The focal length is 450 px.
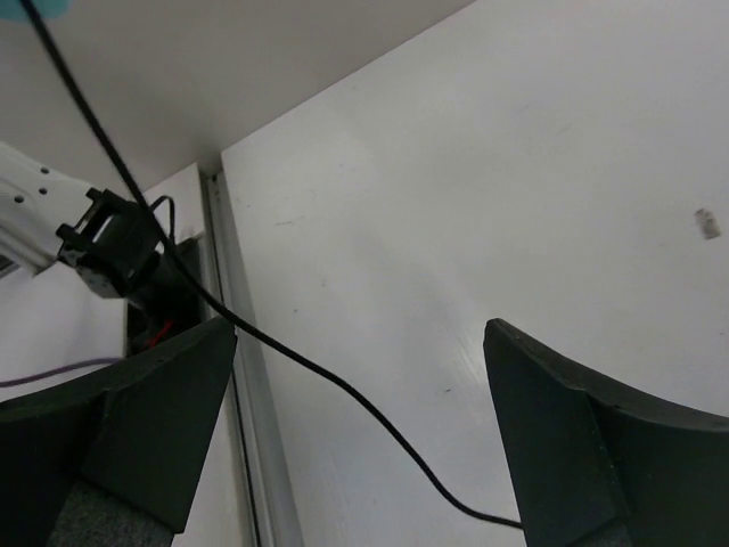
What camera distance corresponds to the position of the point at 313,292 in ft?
1.522

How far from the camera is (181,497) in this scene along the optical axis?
110 millimetres

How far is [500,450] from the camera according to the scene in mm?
304

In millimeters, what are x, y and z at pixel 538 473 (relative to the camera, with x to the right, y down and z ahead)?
(37, 46, 99)

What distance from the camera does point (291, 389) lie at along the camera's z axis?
0.403m

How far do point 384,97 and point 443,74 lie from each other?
89mm

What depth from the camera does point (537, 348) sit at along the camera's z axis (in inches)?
4.43

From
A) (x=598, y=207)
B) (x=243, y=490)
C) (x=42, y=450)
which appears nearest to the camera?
(x=42, y=450)

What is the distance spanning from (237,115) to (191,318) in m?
0.372

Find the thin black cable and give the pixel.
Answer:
[288, 352]

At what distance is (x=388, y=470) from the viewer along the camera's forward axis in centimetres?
32.6

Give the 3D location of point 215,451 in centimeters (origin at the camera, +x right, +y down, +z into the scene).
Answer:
(-13.9, 15.9, 38.9)

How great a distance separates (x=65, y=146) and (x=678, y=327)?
792 mm

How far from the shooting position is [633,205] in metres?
0.380

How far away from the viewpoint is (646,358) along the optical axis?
30.4cm

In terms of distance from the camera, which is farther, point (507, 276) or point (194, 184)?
point (194, 184)

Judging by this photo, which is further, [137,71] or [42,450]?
[137,71]

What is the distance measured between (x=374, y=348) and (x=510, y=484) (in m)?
0.155
